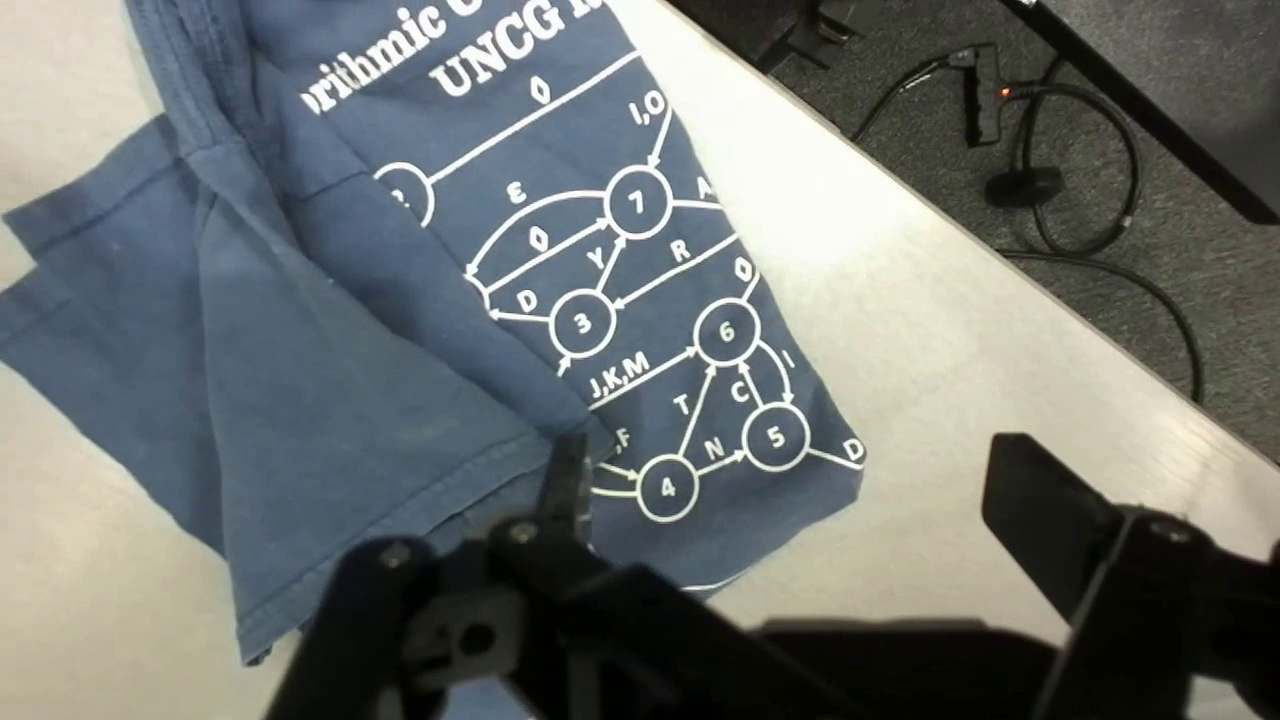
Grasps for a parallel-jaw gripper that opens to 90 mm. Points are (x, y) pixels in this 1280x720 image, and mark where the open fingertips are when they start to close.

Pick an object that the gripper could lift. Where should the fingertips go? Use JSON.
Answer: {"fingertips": [[219, 612], [351, 582]]}

